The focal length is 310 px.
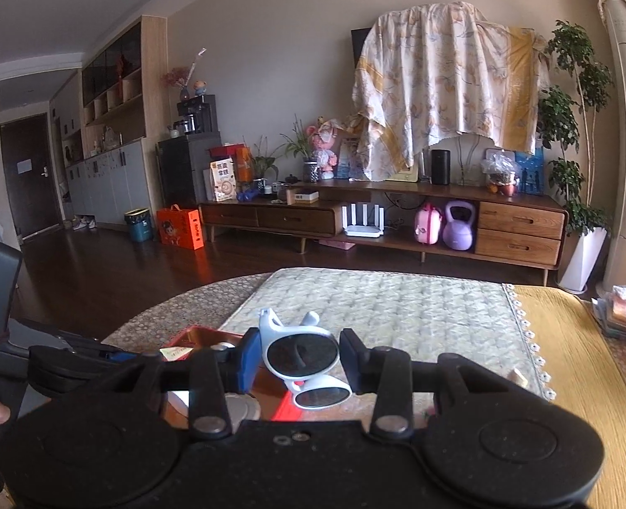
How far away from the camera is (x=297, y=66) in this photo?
75.34 inches

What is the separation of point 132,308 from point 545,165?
8.428 feet

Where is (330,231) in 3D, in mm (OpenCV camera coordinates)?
(109, -142, 1910)

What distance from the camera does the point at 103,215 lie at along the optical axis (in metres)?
3.262

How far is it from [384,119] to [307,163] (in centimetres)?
57.1

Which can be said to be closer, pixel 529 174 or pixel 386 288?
pixel 386 288

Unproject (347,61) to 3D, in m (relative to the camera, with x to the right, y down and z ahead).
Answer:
(0.234, -1.266, 1.746)

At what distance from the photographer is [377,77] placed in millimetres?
1619

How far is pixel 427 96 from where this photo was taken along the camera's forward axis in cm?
152.1

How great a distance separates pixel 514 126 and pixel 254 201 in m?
1.775

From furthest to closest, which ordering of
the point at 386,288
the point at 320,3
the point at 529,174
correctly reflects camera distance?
the point at 320,3 → the point at 529,174 → the point at 386,288

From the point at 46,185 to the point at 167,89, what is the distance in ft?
10.947

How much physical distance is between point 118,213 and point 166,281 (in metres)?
1.863

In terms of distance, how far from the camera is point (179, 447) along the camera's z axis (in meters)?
0.045

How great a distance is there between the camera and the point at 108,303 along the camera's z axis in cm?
161.5

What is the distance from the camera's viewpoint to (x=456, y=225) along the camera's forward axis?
1.553 meters

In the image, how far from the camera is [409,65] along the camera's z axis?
1.525 metres

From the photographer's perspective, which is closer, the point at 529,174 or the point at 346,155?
the point at 529,174

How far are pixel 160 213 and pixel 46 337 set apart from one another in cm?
254.5

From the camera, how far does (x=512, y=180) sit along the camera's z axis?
4.593 feet

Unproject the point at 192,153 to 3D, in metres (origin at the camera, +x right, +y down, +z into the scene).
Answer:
(-0.942, -0.795, 2.218)

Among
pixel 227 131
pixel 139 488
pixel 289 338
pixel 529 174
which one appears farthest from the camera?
pixel 227 131

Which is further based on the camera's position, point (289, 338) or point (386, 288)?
point (386, 288)
